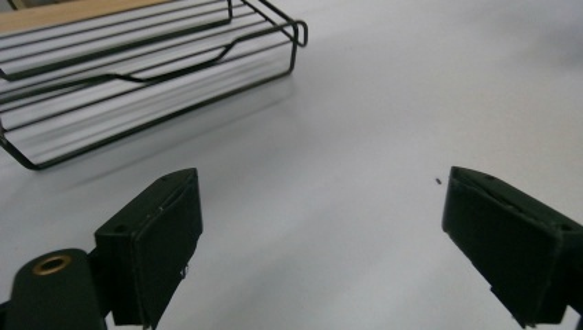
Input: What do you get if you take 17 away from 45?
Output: 28
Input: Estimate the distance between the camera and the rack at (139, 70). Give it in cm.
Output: 25.4 centimeters.
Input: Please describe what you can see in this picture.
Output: A dark wire rack with a light wooden strip stands at the upper left of a mostly bare white surface, with my two black gripper fingers open in the foreground.
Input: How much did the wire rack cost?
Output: I can't tell its price from a photo.
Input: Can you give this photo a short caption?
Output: Wire rack on a white surface
